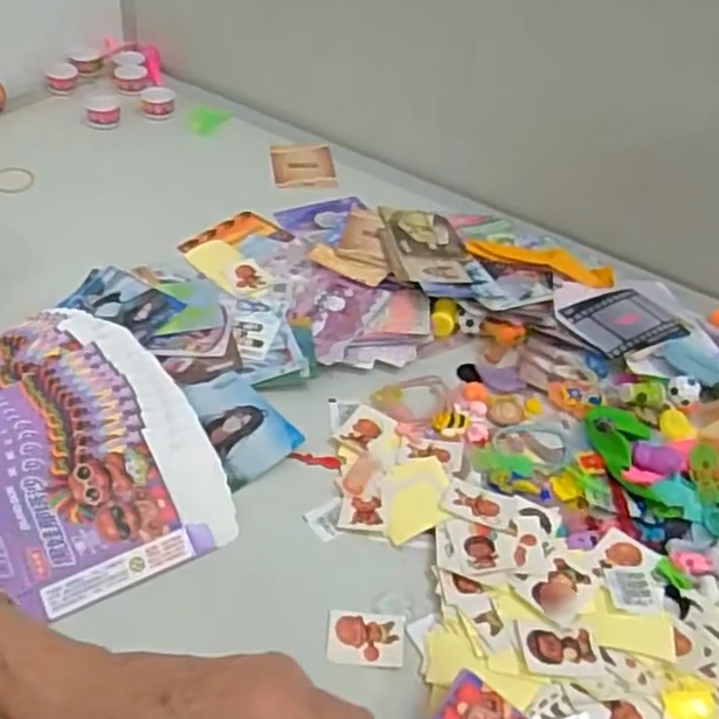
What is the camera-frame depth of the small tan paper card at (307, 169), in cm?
78.1
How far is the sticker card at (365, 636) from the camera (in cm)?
41.8
